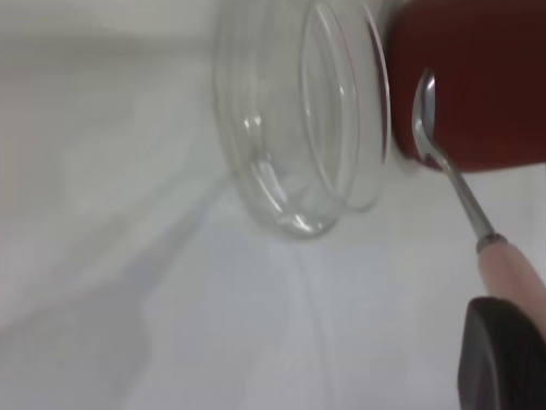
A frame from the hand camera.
(1) Tell me the distance from the camera to the red cup at pixel x=504, y=70.
Solution: Approximately 11.2 in.
(2) Is the spot at pixel x=41, y=314 more in the foreground than the lid at pixel x=296, y=112?
Solution: yes
(3) nearer the camera? the spot at pixel x=108, y=261 or the spot at pixel x=262, y=404
Solution: The spot at pixel x=108, y=261 sits closer.
(4) Depth reading at the spot at pixel x=340, y=76?
Solution: It's 10.7 in away.
(5) Tell me how far into the scene the spot at pixel x=101, y=401 sits, measured from the camera.
Solution: Close to 6.0 in.
(6) What's nearer the camera in this picture, the spot at pixel x=0, y=318 or the spot at pixel x=176, y=377?
Solution: Looks like the spot at pixel x=0, y=318.
(7) Measure the red cup at pixel x=504, y=70 to the lid at pixel x=296, y=112, straight line.
Solution: I'd say 4.1 in.
